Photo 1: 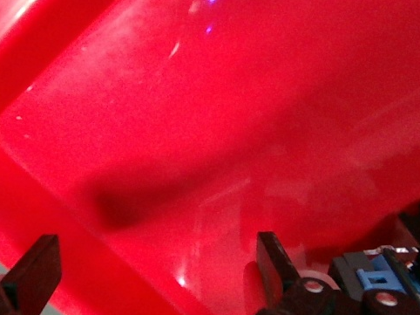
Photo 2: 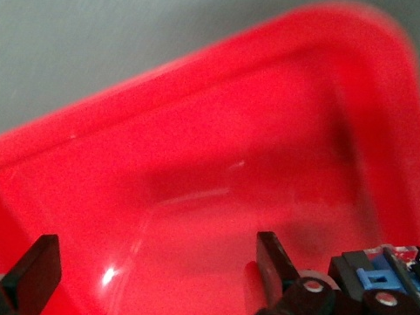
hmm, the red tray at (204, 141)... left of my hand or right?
right
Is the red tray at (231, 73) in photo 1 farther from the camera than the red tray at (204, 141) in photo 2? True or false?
false
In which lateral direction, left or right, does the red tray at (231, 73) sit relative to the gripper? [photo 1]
right
